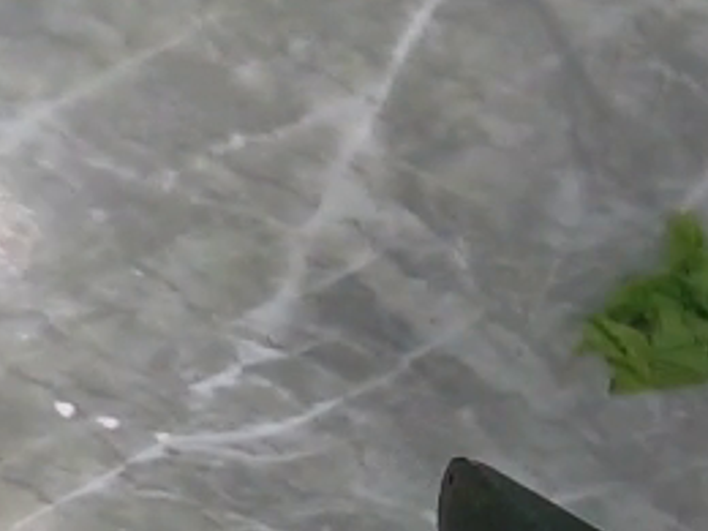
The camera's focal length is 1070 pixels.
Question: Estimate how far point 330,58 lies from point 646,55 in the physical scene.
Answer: 60 mm

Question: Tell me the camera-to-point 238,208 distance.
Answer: 229 mm

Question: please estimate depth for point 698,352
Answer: 227 mm

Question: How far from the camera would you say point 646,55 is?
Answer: 220 mm

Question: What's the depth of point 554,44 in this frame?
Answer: 220 mm

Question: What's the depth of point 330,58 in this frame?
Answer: 222 mm

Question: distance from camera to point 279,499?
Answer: 243 mm

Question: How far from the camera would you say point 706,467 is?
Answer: 238 mm

